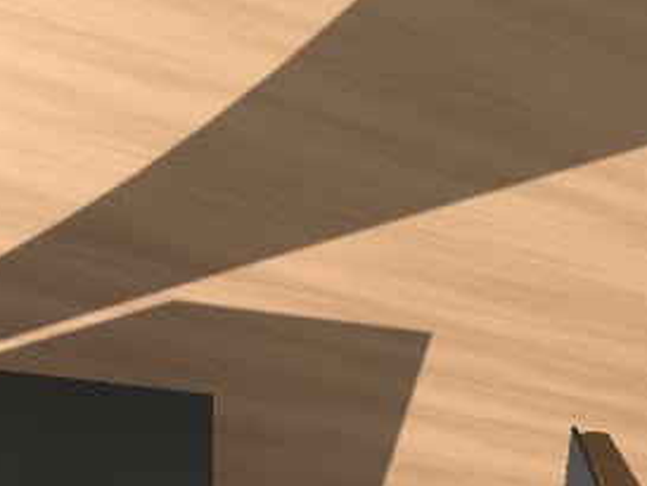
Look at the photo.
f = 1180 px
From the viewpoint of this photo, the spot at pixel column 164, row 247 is six inches away.
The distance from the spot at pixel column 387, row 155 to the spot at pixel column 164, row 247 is one inch.
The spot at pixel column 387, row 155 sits six inches from the camera.
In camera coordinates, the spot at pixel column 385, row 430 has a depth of six inches.
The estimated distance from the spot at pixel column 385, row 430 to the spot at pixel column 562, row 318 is one inch.
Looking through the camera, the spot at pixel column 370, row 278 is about six inches away.
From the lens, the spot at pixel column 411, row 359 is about six inches away.
